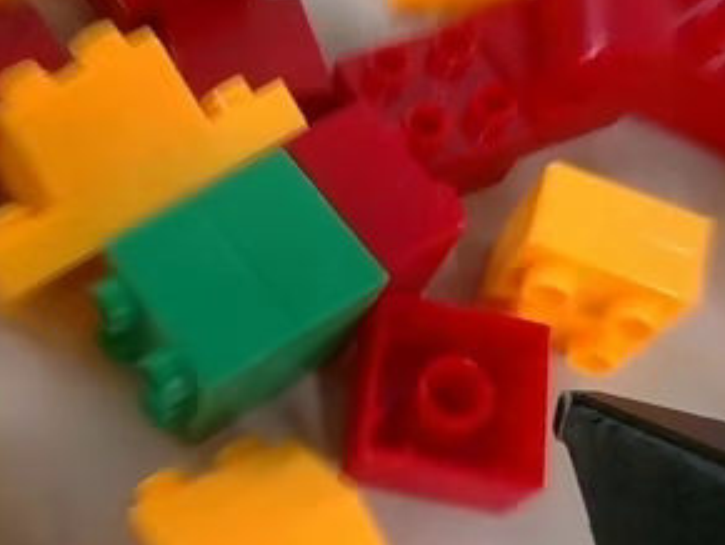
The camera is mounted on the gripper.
Question: Along the viewing direction, how far away is pixel (341, 316), in mm? Leave out the unit.
Answer: 149

Question: Work out whether pixel (516, 118) or pixel (198, 181) is the more distant one.
Answer: pixel (516, 118)

Question: Give me the depth of pixel (223, 388). Measure in mm. Leave out the unit.
Answer: 141

Question: Estimate how far from the lens pixel (611, 431) is. Measure in mm. Leave out the unit.
Answer: 99

Question: Pixel (673, 308) — depth, in mm? Leave out the unit.
Answer: 162

Question: What's the distance from my viewpoint to pixel (538, 8), in mm? Leave out the unit.
Answer: 197

Question: Measure the straight-line distance from pixel (198, 181) to pixel (611, 431). Measure in mm. Leave out the unit.
Answer: 81

Question: Measure how far pixel (516, 118) and pixel (223, 388) are from each other. Measure in mm. Leave out the unit.
Answer: 78

